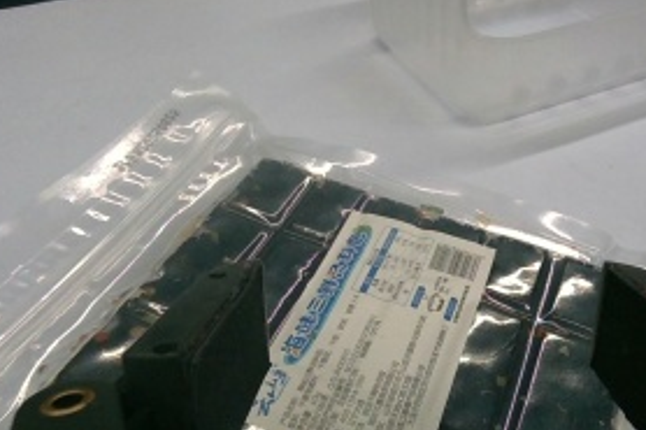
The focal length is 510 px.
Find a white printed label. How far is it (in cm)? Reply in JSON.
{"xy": [368, 345], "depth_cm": 16.7}
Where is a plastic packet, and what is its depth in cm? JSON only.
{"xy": [203, 191], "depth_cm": 24.0}
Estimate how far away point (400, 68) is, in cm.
31.5
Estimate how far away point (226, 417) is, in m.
0.078
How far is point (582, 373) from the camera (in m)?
0.162
